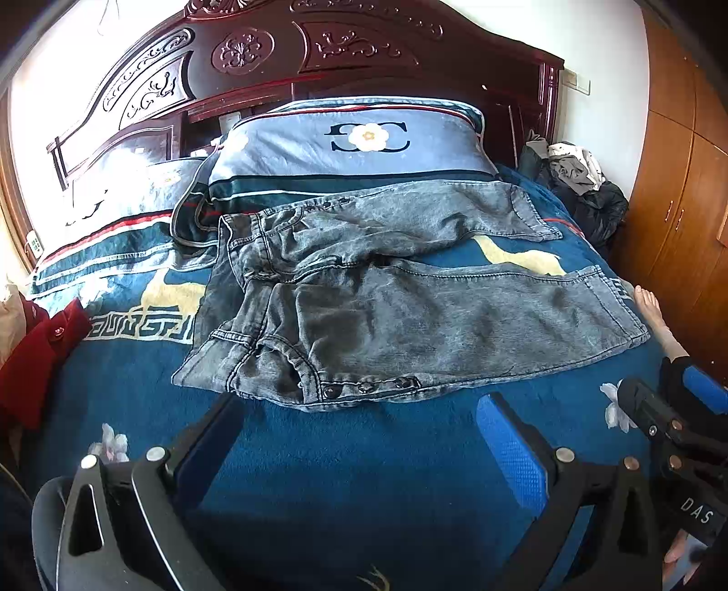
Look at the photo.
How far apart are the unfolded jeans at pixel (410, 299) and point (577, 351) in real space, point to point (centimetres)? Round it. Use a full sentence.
The unfolded jeans at pixel (410, 299) and point (577, 351) are 23cm apart.
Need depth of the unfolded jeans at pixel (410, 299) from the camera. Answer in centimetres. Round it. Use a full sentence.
From the lens, the unfolded jeans at pixel (410, 299) is about 34cm away.
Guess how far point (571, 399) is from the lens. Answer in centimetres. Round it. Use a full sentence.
From where the picture was taken, point (571, 399) is about 23cm away.
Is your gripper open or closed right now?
It looks open.
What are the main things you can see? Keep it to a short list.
Bed, headboard, pillows, jeans, wooden cabinet, red fabric, dark bag
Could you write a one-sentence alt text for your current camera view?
A pair of grey denim jeans lies spread out on a blue patterned bed, with robot grippers in the foreground.
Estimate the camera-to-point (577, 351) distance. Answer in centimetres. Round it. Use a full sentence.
Seen from the camera, point (577, 351) lies at a depth of 27cm.
